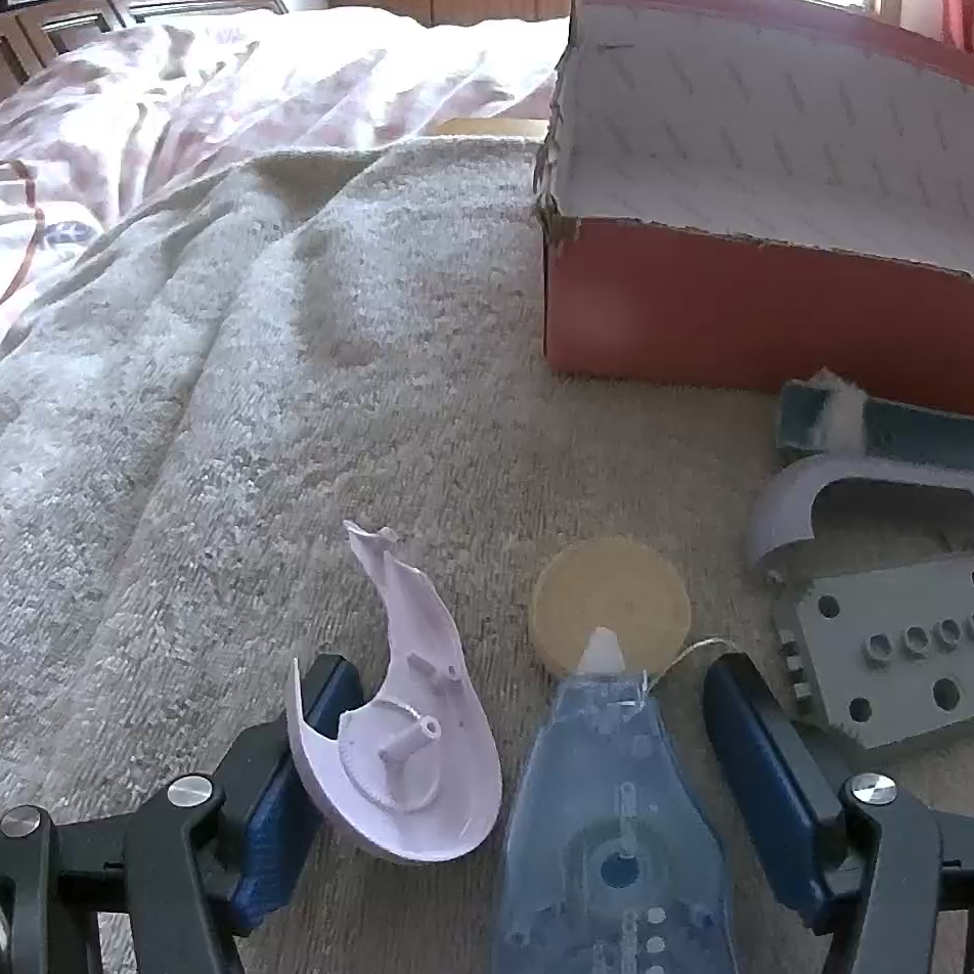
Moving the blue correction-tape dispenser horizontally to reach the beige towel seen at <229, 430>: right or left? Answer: left
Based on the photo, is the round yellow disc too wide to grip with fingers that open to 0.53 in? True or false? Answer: true
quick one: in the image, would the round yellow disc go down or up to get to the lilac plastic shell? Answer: down
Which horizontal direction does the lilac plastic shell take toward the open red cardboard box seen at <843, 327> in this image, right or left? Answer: right
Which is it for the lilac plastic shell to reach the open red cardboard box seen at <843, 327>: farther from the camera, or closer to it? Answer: farther
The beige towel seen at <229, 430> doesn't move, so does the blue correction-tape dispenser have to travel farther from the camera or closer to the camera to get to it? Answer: farther
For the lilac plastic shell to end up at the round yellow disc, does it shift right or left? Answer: right
